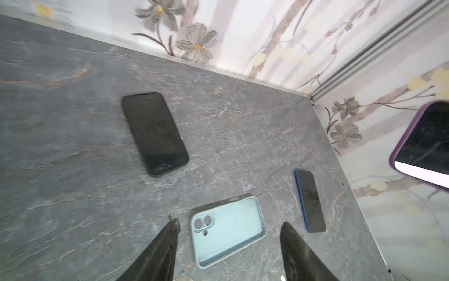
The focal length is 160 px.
How far must the end effector move forward until its tips are level with the black phone @ (155, 133), in cm? Round it. If something is missing from the image, reply "absent". Answer: About 20 cm.
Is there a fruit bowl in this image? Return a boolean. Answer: False
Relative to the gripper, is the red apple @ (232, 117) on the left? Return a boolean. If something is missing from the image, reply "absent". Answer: absent
